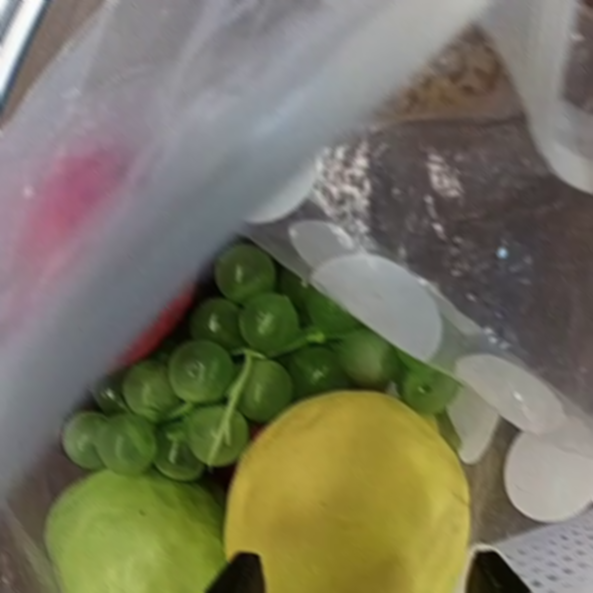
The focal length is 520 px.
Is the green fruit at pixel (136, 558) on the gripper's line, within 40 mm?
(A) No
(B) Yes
(A)
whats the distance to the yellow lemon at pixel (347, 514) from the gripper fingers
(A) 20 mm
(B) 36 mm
(A)
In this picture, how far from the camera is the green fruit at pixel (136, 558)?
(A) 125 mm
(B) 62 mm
(A)
